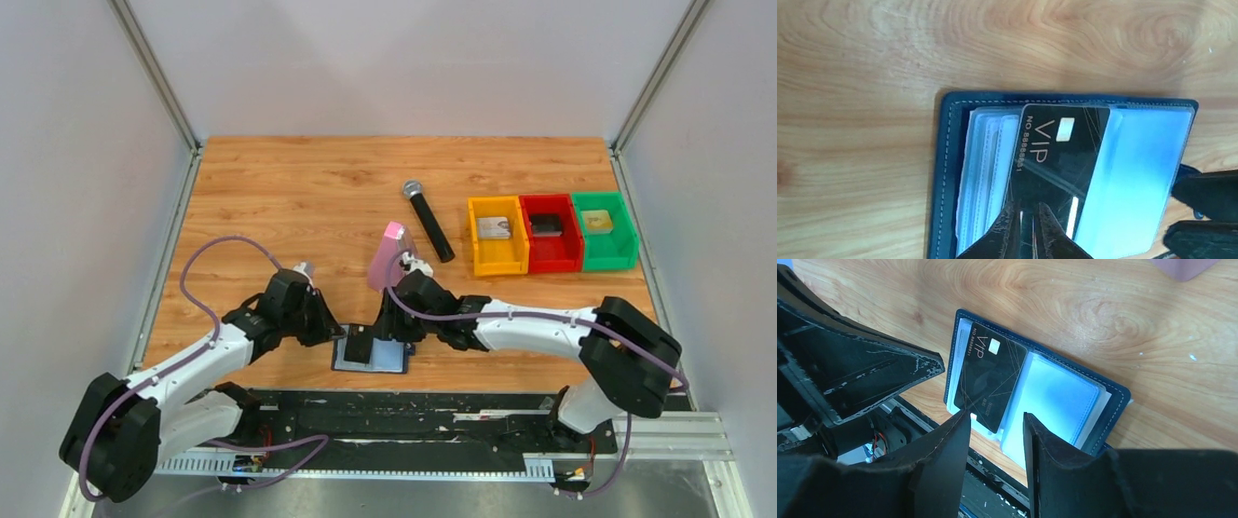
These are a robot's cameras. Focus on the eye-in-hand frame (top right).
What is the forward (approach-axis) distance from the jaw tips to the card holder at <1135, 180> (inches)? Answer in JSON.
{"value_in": 2.0}
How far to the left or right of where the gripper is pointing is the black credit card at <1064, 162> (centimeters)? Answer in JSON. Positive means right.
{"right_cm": 1.8}
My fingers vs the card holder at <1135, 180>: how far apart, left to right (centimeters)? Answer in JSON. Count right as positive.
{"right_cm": 6.1}
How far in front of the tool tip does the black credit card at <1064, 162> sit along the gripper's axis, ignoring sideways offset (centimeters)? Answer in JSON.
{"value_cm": 3.7}
